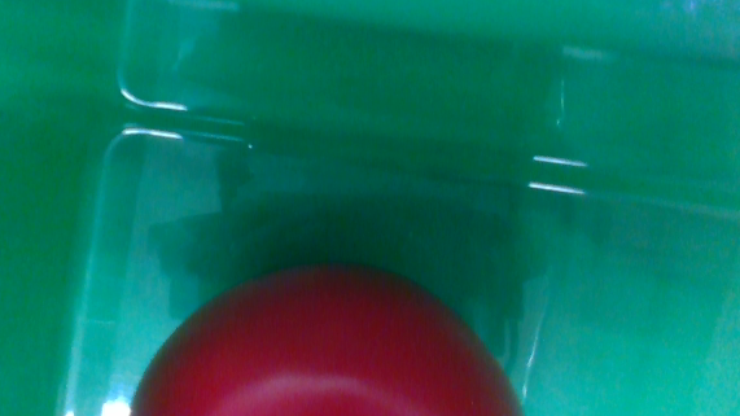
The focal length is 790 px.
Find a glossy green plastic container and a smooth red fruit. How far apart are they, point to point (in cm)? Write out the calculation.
Glossy green plastic container: at (211, 64), depth ~ 18.2 cm
Smooth red fruit: at (315, 363), depth ~ 12.7 cm
Gap across the image ~ 6.0 cm
Depth gap = 18.2 - 12.7 = 5.5 cm
Total distance = sqrt(gap across the image**2 + depth gap**2) = sqrt(6.0**2 + 5.5**2) = 8.1 cm
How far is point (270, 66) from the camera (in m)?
0.18
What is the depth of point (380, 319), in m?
0.13
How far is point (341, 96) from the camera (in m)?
0.18
